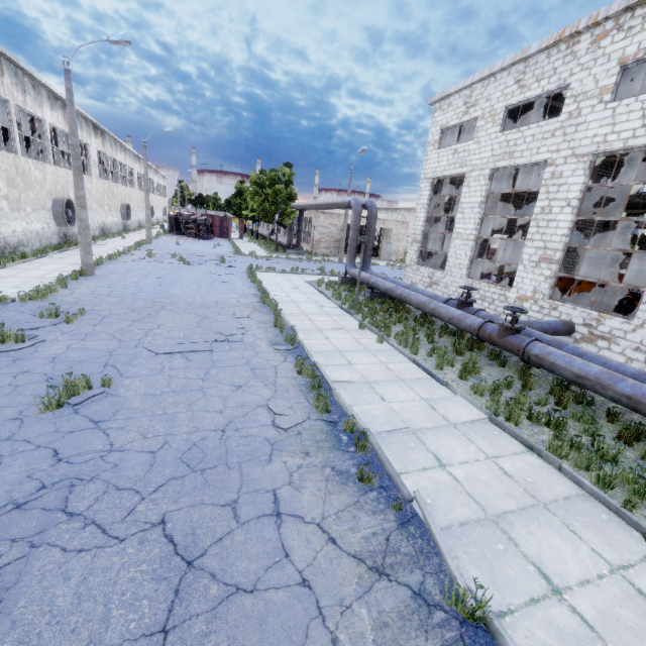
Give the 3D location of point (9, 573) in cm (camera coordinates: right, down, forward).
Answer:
(-313, 250, 322)

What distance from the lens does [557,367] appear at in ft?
25.4

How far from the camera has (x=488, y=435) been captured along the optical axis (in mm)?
6430

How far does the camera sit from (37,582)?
3.18 meters

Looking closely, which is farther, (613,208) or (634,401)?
(613,208)

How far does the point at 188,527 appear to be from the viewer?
3.90 metres

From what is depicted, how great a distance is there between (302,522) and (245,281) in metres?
16.0

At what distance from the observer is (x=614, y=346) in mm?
10445

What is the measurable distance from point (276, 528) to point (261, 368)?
449 centimetres

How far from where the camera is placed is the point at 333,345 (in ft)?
33.7

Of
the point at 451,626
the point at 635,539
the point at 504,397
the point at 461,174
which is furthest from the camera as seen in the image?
the point at 461,174

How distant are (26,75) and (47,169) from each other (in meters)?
4.94

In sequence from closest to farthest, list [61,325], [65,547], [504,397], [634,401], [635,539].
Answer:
[65,547] → [635,539] → [634,401] → [504,397] → [61,325]

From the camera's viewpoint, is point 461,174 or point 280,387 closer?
point 280,387

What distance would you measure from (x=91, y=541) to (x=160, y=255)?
24.0 meters

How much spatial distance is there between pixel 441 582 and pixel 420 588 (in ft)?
0.90

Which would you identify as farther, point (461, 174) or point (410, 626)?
point (461, 174)

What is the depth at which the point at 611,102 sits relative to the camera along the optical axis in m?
10.6

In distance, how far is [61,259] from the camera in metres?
18.9

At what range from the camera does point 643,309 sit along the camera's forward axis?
9.74 metres

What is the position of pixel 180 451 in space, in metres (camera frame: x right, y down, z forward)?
(-2.25, 2.03, 5.09)

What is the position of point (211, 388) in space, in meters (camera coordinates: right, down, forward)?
(-2.42, 1.41, 7.02)

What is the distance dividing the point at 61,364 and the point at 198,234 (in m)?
38.2
